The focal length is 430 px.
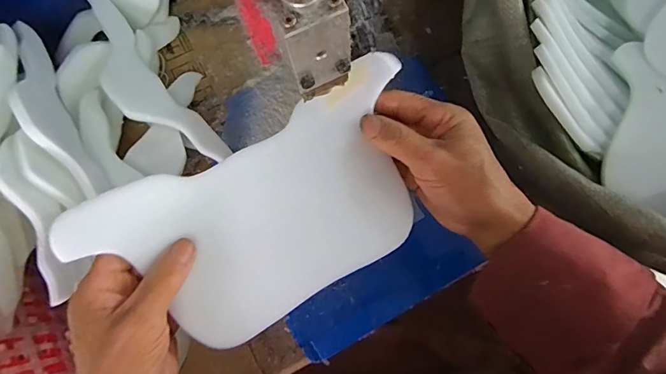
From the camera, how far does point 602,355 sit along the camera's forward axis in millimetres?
281

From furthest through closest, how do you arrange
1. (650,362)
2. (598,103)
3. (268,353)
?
(268,353)
(598,103)
(650,362)

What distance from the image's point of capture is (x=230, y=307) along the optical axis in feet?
0.996

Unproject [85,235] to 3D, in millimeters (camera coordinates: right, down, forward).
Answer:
(-158, 31, 273)

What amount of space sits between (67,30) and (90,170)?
0.209m

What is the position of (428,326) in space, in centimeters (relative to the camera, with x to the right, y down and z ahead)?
(13.1, 19.1, 58.1)

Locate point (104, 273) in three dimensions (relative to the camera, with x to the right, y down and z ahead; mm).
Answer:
(-150, 57, 280)

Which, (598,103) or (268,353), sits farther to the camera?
(268,353)

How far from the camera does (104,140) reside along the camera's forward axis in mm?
460

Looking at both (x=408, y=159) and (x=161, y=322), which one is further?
(x=408, y=159)

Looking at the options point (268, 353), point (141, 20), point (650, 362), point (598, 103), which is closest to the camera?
point (650, 362)

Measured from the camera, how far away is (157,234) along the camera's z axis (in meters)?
0.293

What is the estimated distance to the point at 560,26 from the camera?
35.6 cm

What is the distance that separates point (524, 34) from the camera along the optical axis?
361mm

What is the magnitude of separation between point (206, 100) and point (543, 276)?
0.430 m

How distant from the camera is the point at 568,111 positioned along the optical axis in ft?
1.138

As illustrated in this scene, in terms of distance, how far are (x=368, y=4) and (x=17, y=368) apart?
0.512m

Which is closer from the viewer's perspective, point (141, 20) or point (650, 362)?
point (650, 362)

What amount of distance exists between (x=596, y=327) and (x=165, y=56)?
0.549 m

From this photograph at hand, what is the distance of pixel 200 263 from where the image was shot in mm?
301

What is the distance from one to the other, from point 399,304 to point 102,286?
309 millimetres

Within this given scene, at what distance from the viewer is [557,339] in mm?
295

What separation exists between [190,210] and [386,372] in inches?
15.19
